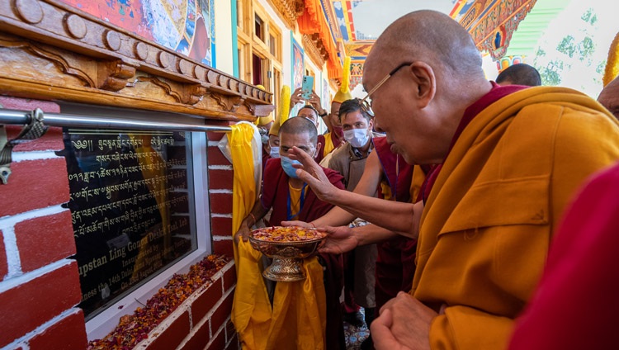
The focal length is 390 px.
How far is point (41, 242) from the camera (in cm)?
67.7
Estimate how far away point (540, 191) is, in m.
0.55
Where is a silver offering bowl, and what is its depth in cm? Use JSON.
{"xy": [285, 257], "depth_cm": 123.3}
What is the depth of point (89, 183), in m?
0.90
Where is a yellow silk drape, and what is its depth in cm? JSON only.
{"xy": [251, 287], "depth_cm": 134.1}
